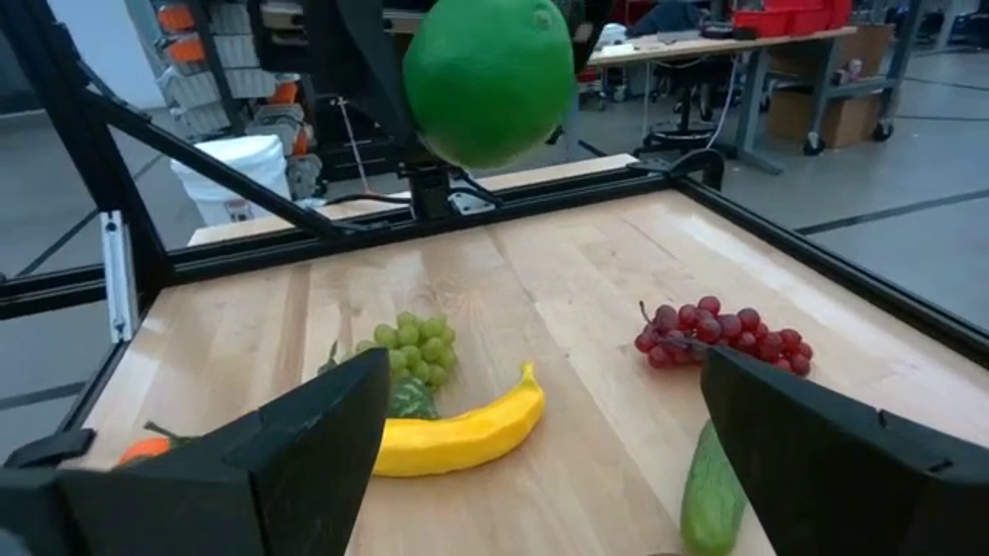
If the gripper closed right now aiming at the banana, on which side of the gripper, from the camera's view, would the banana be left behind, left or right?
left
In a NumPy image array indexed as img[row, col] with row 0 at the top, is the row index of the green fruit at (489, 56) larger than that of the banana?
no
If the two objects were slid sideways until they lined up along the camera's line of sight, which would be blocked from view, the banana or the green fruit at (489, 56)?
the banana
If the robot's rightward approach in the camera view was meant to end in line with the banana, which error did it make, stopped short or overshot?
overshot
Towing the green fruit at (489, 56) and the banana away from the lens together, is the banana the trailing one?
no
